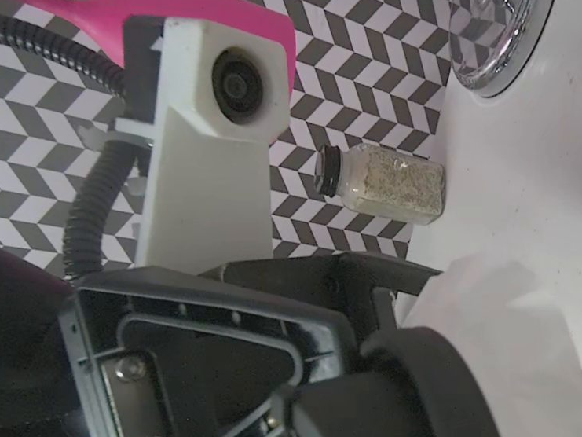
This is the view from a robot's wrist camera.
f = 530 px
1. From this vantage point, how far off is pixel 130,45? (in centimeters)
About 20.5 cm.
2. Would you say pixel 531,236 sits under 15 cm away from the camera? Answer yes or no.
No.
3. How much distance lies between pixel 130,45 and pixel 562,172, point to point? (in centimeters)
About 24.2 cm.
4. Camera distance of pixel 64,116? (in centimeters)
About 55.7 cm.
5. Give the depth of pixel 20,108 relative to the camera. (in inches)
About 21.6 in.
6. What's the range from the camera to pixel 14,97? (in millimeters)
About 544 mm.
